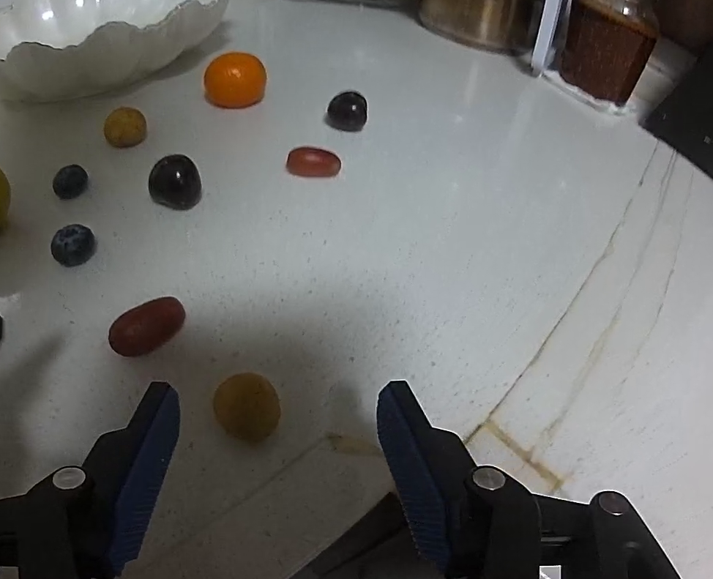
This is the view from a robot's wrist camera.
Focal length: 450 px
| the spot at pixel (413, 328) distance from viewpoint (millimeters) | 191 |
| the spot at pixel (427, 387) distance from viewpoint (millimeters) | 174 |
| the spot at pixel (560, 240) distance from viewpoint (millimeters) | 245 |
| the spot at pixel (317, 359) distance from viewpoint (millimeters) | 175 |
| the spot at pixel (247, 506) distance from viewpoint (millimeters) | 134 |
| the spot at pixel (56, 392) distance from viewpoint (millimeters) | 145 |
